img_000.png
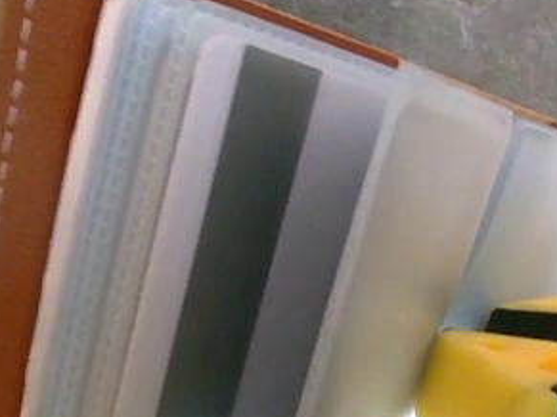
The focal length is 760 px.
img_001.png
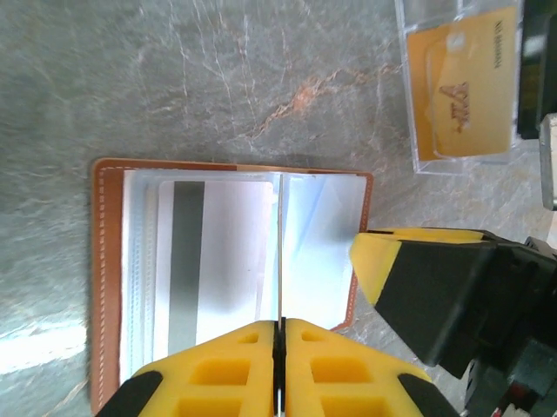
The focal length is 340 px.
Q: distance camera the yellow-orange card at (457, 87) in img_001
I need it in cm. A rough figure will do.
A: The depth at the yellow-orange card at (457, 87) in img_001 is 21 cm.
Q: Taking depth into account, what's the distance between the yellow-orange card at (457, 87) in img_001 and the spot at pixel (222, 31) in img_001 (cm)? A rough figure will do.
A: As the crow flies, the yellow-orange card at (457, 87) in img_001 to the spot at pixel (222, 31) in img_001 is 16 cm.
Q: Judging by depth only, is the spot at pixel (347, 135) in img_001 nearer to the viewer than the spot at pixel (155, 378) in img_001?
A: no
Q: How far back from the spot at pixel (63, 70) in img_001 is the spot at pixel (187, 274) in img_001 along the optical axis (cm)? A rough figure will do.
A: The front-to-back separation from the spot at pixel (63, 70) in img_001 back to the spot at pixel (187, 274) in img_001 is 3 cm.
